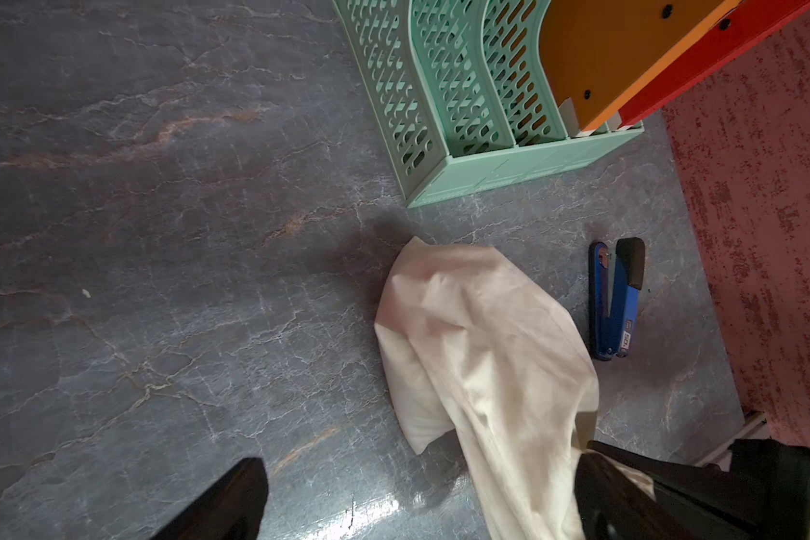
Figure out the distance from the fingertips to the blue stapler at 612,309. Use centimetres.
The Euclidean distance from the gripper fingertips to the blue stapler at 612,309 is 41 cm.

